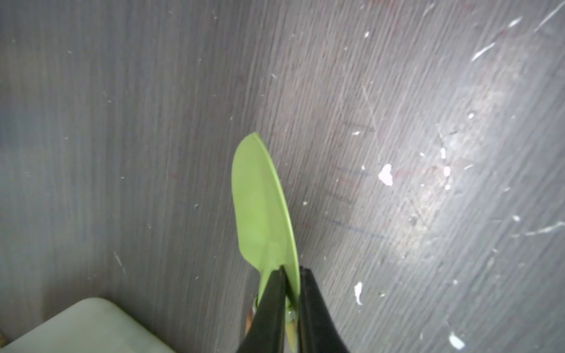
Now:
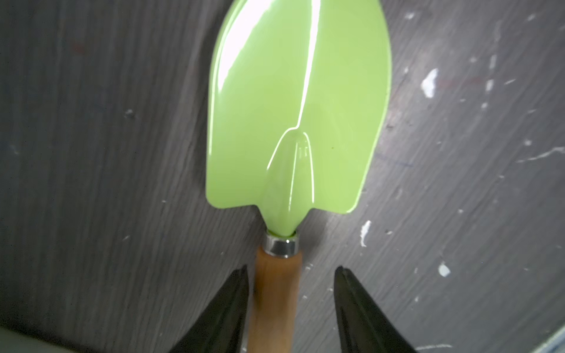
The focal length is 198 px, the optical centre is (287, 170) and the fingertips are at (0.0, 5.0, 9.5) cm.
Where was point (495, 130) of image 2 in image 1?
[469, 207]
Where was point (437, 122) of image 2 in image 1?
[402, 203]
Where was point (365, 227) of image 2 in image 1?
[358, 288]
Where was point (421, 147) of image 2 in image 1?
[393, 223]
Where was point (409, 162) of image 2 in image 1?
[385, 235]
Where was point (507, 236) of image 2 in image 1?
[531, 315]
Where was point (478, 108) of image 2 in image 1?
[441, 190]
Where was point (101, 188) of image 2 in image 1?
[184, 247]
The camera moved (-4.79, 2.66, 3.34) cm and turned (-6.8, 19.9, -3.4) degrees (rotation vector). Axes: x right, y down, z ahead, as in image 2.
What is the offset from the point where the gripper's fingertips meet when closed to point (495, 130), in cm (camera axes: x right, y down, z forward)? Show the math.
Match in image 1: (469, 207)
Lens distortion: small
Corrected for the turn = (469, 207) rotated by (6.8, -19.9, 3.4) degrees = (367, 185)
Shift in x = 367 - 495 = -128 px
Pixels from centre = 367 - 287 = 80 px
Depth = (focal length * move right - pixels from centre * move ahead) / shift = (198 * (-4.79) - 80 * 3.34) / (-128) = (-948.42 - 267.2) / (-128) = -1215.62 / (-128) = 9.5 cm
Right of the camera ~ 10.1 cm
Down from the camera ~ -1.8 cm
Offset = (right, down, depth) - fingertips = (10.1, -1.8, 9.5) - (0.0, 5.0, 9.5) = (10.1, -6.8, 0.0) cm
Between the fingers? no
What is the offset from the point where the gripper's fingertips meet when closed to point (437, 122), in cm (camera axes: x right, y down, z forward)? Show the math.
Match in image 1: (402, 203)
Lens distortion: small
Corrected for the turn = (402, 203) rotated by (6.8, -19.9, 3.4) degrees = (321, 180)
Shift in x = 321 - 437 = -116 px
Pixels from centre = 321 - 287 = 34 px
Depth = (focal length * move right - pixels from centre * move ahead) / shift = (198 * (-4.79) - 34 * 3.34) / (-116) = (-948.42 - 113.56) / (-116) = -1061.98 / (-116) = 9.2 cm
Right of the camera = (x - centre x) * depth / focal length = (437 - 287) * 9.2 / 198 = 7.0 cm
Down from the camera = (y - centre y) * depth / focal length = (122 - 170) * 9.2 / 198 = -2.2 cm
Offset = (right, down, depth) - fingertips = (7.0, -2.2, 9.2) - (0.0, 5.0, 9.5) = (7.0, -7.2, -0.3) cm
Between the fingers? no
